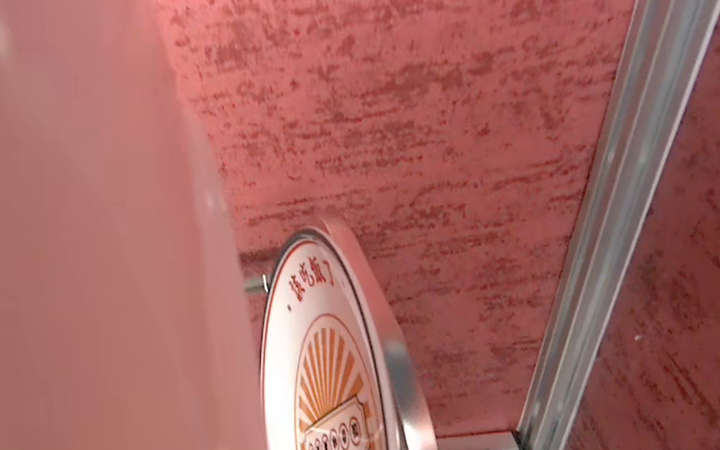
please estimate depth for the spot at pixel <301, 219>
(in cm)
46.7 centimetres
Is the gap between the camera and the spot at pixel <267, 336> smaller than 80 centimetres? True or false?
true
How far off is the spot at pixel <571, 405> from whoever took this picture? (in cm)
64.1 centimetres
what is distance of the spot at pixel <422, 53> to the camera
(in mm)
408 millimetres
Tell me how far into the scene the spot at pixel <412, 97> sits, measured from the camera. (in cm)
42.6 centimetres
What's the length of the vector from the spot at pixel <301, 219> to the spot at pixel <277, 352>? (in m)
0.144 metres
